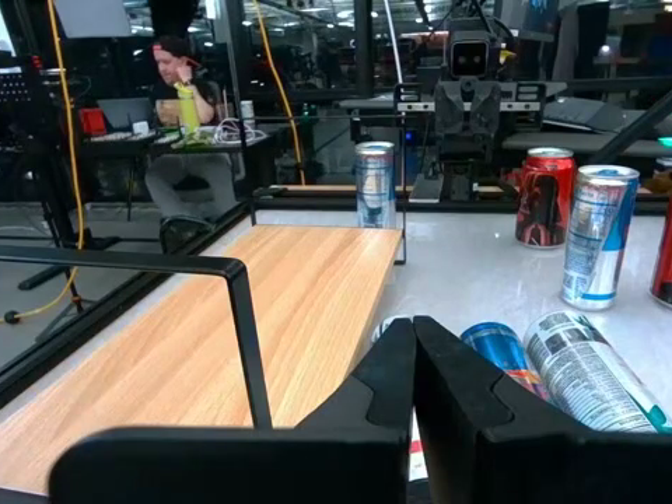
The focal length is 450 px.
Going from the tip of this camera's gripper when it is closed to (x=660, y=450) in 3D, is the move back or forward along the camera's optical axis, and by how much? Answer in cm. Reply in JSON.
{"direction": "back", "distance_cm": 7.6}

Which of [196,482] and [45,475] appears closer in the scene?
[196,482]

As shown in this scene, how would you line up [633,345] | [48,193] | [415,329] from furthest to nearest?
[48,193] > [633,345] > [415,329]

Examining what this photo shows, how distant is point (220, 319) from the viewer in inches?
15.39

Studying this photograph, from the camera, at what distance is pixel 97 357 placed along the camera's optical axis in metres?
0.34

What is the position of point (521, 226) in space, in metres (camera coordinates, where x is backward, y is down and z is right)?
(-0.600, -0.035, 0.252)

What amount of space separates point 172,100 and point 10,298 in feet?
4.71

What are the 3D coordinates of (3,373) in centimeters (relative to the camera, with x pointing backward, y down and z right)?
(-39.6, 10.2, -27.9)

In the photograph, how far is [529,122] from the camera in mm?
552

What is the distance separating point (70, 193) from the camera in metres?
2.99

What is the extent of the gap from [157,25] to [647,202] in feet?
12.35

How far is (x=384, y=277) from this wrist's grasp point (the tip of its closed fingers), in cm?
33.7

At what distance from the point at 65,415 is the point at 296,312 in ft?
0.57

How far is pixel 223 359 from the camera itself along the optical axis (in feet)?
1.10

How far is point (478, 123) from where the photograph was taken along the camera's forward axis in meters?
0.52

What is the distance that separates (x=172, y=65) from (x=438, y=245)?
2.56m

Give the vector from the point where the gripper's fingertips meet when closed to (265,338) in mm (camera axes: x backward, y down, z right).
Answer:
(-251, 47, -72)

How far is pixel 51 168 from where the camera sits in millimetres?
2779

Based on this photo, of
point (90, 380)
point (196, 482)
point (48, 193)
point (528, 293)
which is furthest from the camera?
point (48, 193)

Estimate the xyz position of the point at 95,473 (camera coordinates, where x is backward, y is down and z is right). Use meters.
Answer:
(-0.037, 0.018, -0.019)

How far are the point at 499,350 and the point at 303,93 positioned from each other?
3441mm

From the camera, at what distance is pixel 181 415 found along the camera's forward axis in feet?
0.94

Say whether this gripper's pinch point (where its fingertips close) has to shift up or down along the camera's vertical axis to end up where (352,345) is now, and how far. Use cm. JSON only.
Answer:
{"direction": "down", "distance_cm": 5.0}

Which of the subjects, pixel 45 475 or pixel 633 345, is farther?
pixel 633 345

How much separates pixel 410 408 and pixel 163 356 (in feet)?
1.04

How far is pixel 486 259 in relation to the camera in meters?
0.57

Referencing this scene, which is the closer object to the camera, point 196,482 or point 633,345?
point 196,482
